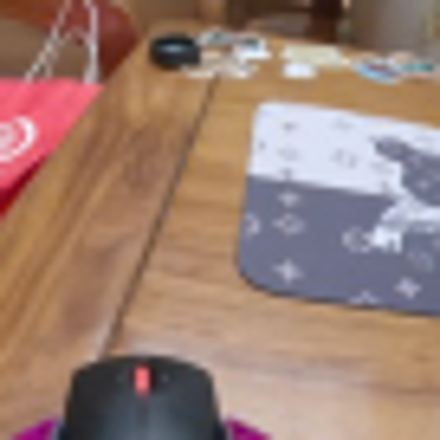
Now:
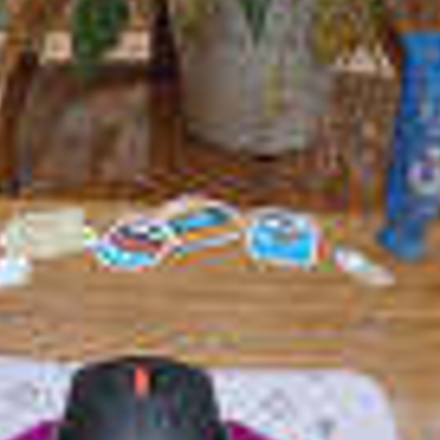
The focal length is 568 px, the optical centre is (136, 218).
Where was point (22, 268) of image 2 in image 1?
[307, 70]
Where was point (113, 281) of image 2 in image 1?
[373, 89]
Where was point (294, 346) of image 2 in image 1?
out of view
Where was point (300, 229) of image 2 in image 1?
out of view
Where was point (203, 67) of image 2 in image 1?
out of view
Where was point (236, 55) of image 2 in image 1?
out of view
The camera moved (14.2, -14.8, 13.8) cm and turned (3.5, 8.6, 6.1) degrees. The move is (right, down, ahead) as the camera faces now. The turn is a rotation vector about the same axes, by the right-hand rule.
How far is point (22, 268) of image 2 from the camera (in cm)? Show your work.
Same point in image 1: (307, 70)
Lens distortion: too large to triangulate
Estimated depth ≈ 36.8 cm
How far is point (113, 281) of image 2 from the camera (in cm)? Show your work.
Same point in image 1: (373, 89)
Lens distortion: too large to triangulate
Estimated depth ≈ 35.9 cm
